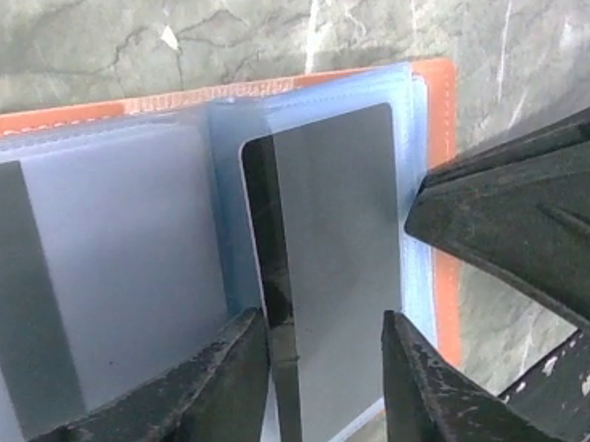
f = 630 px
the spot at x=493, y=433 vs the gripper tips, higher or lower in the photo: lower
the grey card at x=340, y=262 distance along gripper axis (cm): 2
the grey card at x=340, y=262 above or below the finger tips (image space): above
